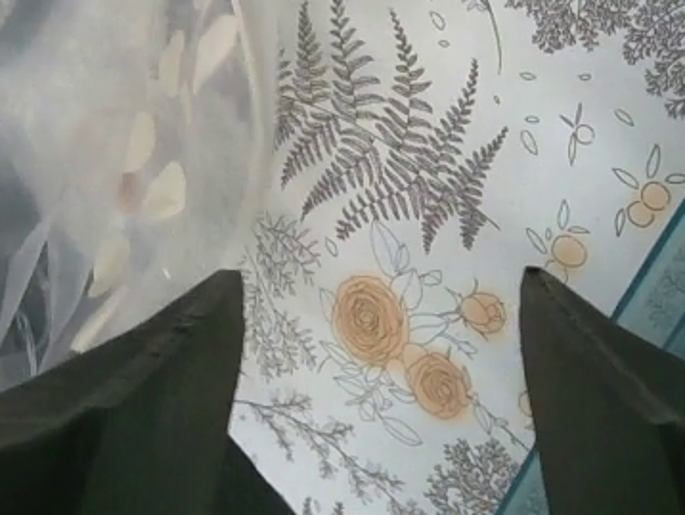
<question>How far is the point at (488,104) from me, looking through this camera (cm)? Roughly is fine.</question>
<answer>about 27cm</answer>
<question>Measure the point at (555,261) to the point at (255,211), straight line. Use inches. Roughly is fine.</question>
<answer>about 6in</answer>
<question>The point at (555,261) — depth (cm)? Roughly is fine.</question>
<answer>about 27cm</answer>
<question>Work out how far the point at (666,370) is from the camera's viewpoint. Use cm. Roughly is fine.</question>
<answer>about 9cm</answer>
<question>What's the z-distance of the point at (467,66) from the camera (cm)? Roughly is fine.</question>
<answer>about 27cm</answer>
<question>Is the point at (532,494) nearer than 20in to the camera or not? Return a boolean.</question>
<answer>true</answer>
